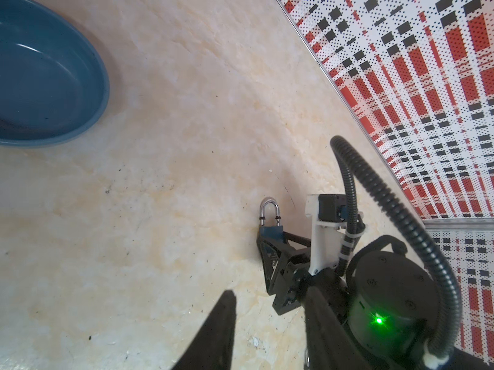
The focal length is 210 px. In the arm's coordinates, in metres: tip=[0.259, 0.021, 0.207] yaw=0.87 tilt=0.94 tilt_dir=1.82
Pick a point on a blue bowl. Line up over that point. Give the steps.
Blue bowl: at (33, 80)
Where the gripper would land: (161, 266)
Gap right in the image ~ -0.129 m
Gap up in the image ~ 0.158 m
Image right, in the arm's axes = (cos(yaw), sin(yaw)) = (cos(0.87), sin(0.87)) = (0.645, 0.764)
Image up, in the arm's axes = (-sin(yaw), cos(yaw)) = (-0.764, 0.645)
Move = gap right * image right + gap up * image up = -0.129 * (0.645, 0.764) + 0.158 * (-0.764, 0.645) = (-0.204, 0.003) m
Goal = tip + move = (0.259, 0.021) + (-0.204, 0.003) = (0.055, 0.024) m
Length of the move = sqrt((-0.204)**2 + 0.003**2) = 0.204 m
Lined up already (within 0.02 m)? 0.204 >= 0.02, so no
